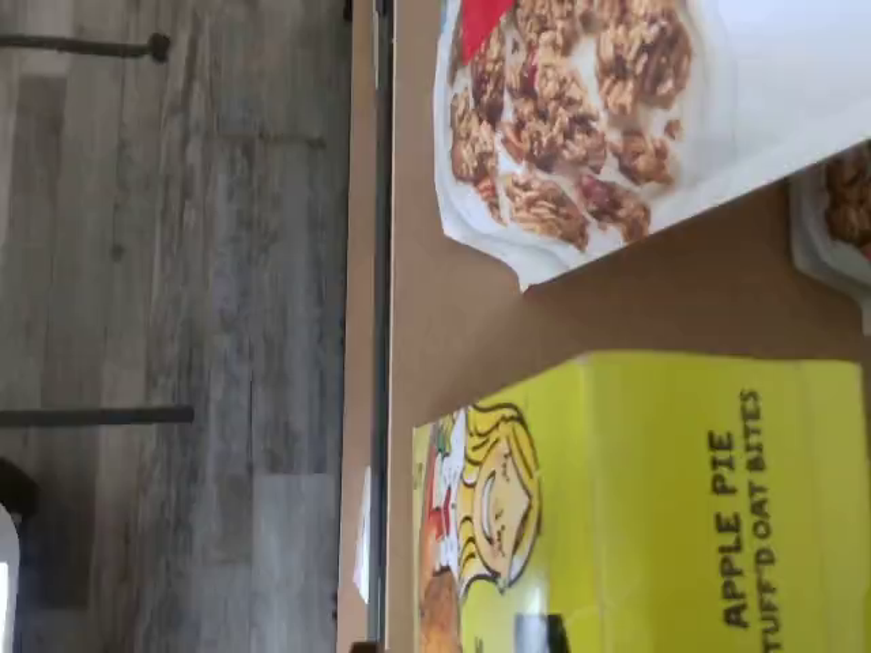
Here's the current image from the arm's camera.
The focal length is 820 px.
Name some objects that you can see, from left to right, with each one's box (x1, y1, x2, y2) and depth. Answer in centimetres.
yellow snack box: [412, 352, 871, 653]; 12.2 cm
white granola bag: [433, 0, 871, 288]; 20.1 cm

